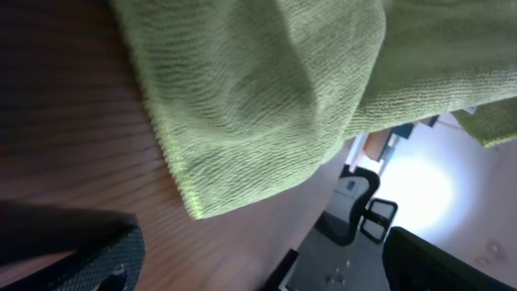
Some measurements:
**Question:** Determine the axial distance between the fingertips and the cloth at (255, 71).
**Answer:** 0.028 meters

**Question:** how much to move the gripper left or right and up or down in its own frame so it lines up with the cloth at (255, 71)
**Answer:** 0.001 meters to the left, then 0.054 meters up

